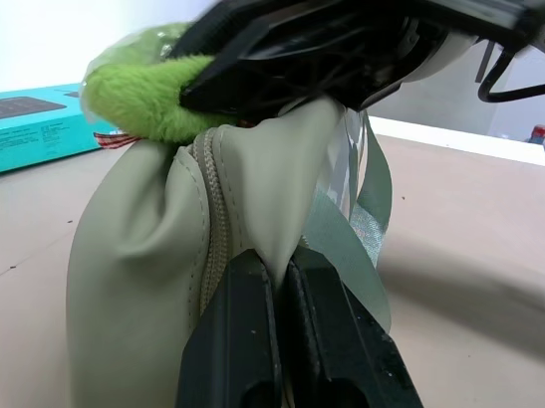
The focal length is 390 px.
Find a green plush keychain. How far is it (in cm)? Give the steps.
Position in the image: (134, 87)
Edges: (93, 111), (197, 75)
Span in pixels = sqrt((197 - 93)**2 + (111 - 75)**2) = 110 px
Real span ~ 3.1 cm
Distance = focal length * real span / span in pixels = 390 * 3.1 / 110 = 11.0 cm
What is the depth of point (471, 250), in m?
0.319
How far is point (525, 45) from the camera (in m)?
0.111
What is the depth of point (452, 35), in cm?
12.9
